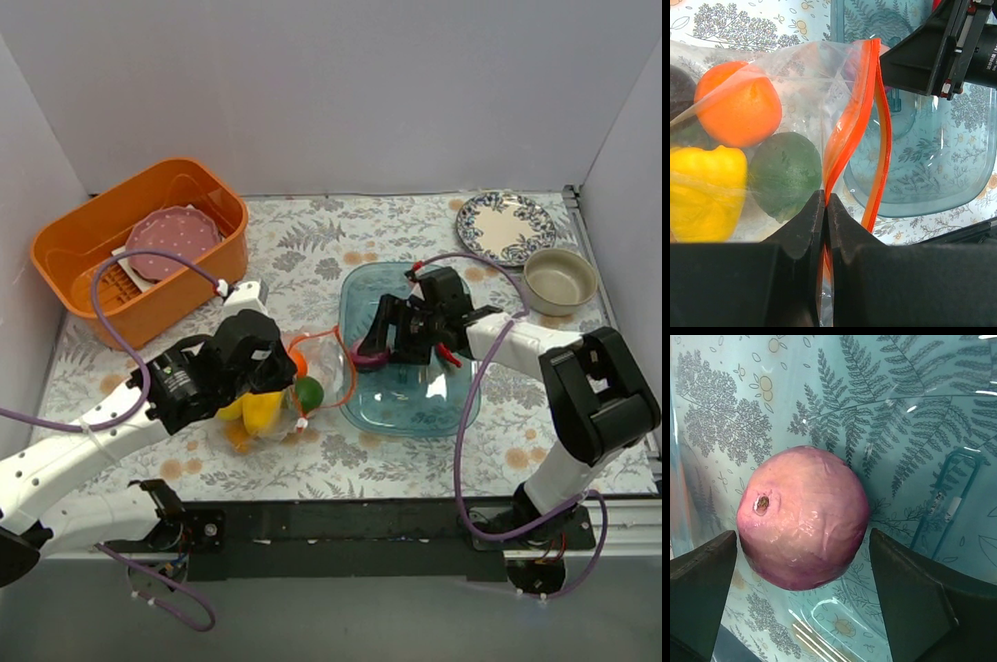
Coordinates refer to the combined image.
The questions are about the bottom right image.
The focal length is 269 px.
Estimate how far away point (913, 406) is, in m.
0.128
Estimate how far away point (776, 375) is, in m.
0.173
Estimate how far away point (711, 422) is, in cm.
23.5
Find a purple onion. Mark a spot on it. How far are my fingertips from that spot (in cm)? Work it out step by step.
Where the fingertips would meet: pixel (803, 536), depth ≈ 14.9 cm
Purple onion: pixel (804, 516), depth ≈ 11.4 cm
Ahead = object depth - fingertip depth = 11.4 - 14.9 = -3.5 cm
Right of the fingertips ≈ 0.1 cm
Down from the fingertips ≈ -1.3 cm
Total distance = √(ahead² + right² + down²) = √((-3.5)² + 0.1² + (-1.3)²) = 3.7 cm
